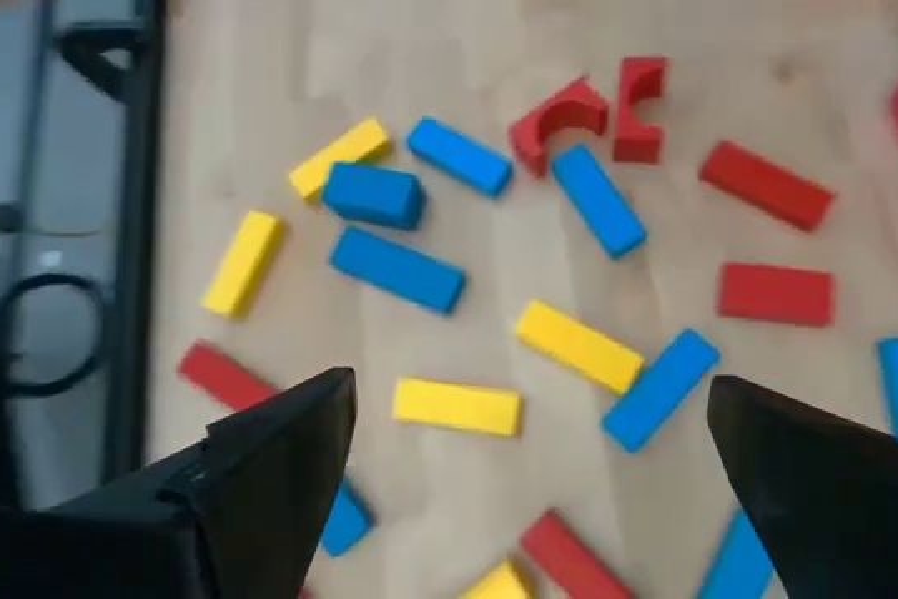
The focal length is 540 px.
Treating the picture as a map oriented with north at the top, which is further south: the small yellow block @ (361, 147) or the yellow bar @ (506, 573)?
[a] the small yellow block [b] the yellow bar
b
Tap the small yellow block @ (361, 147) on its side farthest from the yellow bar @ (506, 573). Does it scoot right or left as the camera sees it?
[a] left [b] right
b
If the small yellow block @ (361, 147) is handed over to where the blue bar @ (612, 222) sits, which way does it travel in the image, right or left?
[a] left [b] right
b
